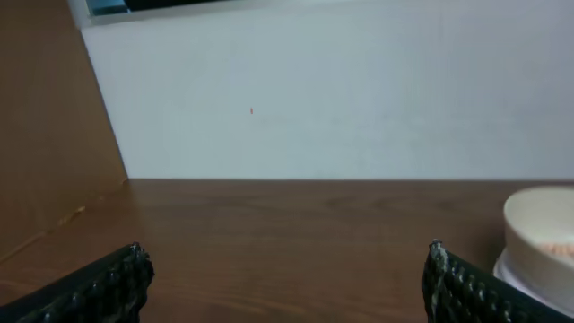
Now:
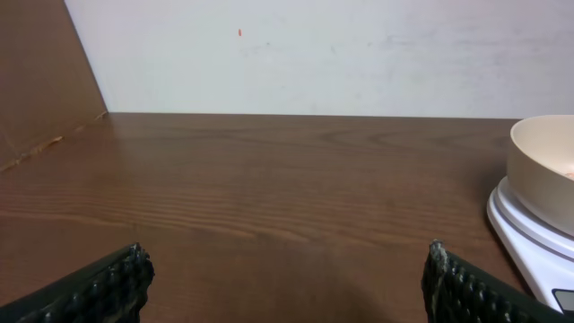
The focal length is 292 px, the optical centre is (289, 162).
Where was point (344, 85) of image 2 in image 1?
[348, 152]
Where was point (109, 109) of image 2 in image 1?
[130, 176]
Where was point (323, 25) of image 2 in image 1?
[325, 101]
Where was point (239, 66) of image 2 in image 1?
[250, 137]
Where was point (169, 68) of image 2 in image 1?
[185, 140]
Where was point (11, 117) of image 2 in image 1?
[42, 191]
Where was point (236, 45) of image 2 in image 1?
[247, 119]
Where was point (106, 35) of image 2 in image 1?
[130, 112]
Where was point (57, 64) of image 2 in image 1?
[87, 140]
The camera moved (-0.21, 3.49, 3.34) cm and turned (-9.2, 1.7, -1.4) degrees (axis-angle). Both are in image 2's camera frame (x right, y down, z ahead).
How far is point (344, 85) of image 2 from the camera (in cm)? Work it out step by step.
Match in image 1: (348, 152)
Lens distortion: small
Corrected for the turn = (348, 152) rotated by (9.2, -1.7, 1.4) degrees = (341, 106)
Parallax in y = 106 − 85 = 21 px
Pixels from centre = 106 − 162 = -56 px
Depth = (focal length × move down − pixels from centre × move ahead) ÷ parallax = (292 × 3.49 − (-56) × 3.34) ÷ 21 = (1019.08 − (-187.04)) ÷ 21 = 1206.12 ÷ 21 = 57.4 cm
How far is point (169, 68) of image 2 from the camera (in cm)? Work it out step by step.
Match in image 1: (185, 140)
Lens distortion: small
Corrected for the turn = (185, 140) rotated by (9.2, -1.7, 1.4) degrees = (173, 89)
Parallax in y = 89 − 68 = 21 px
Pixels from centre = 89 − 162 = -73 px
Depth = (focal length × move down − pixels from centre × move ahead) ÷ parallax = (292 × 3.49 − (-73) × 3.34) ÷ 21 = (1019.08 − (-243.82)) ÷ 21 = 1262.9 ÷ 21 = 60.1 cm
